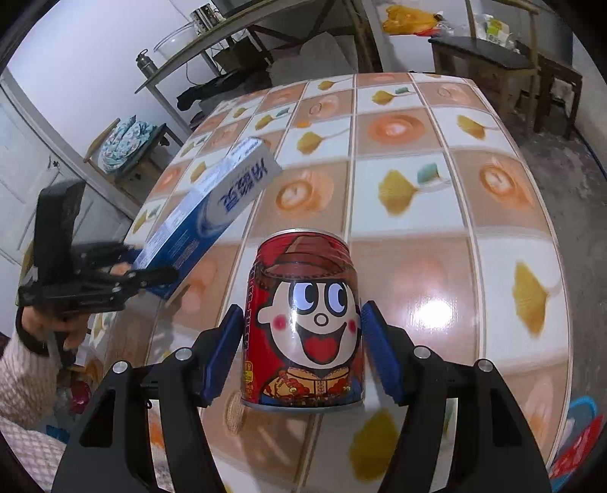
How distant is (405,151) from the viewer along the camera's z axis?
8.01 inches

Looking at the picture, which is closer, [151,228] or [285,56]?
[151,228]

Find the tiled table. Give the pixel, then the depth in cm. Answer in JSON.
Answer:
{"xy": [436, 190], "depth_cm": 16.8}

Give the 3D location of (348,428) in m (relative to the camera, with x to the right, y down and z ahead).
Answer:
(0.030, 0.111, 0.112)

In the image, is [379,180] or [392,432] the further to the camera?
[379,180]

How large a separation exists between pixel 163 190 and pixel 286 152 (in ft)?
0.854

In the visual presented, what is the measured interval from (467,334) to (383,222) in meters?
0.106

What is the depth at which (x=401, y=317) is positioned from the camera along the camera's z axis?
13.6 centimetres

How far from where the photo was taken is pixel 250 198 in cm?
25.1

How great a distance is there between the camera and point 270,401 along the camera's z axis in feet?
0.266

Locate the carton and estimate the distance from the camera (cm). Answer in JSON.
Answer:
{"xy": [213, 205], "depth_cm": 22.3}

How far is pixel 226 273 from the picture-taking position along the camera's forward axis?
0.214 meters

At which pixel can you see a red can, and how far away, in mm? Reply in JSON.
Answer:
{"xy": [304, 322], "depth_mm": 98}

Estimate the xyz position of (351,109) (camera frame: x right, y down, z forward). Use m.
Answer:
(0.072, -0.198, 0.280)

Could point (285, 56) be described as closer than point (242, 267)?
No

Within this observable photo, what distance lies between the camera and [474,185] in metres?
0.154

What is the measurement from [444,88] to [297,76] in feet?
3.503

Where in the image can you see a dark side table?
(489, 57)

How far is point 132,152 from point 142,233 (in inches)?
45.24

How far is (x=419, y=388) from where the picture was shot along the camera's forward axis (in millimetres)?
57

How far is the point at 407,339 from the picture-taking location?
0.082m

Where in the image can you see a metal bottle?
(146, 65)
